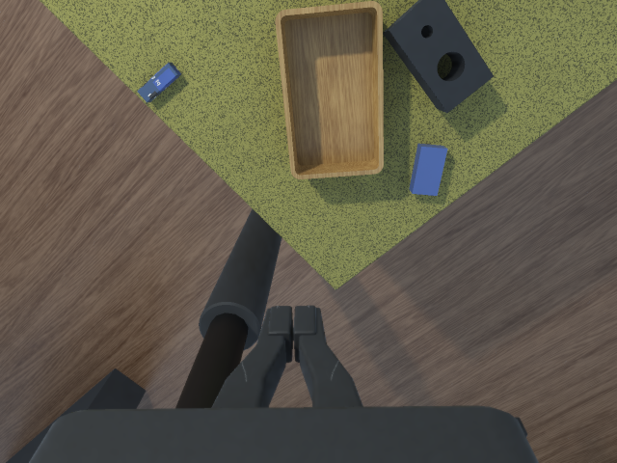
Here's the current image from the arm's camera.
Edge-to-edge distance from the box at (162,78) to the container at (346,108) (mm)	118
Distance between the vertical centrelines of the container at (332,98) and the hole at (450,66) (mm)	123
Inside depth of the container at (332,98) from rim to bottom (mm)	44
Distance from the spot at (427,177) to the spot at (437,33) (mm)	156
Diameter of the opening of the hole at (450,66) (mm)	28
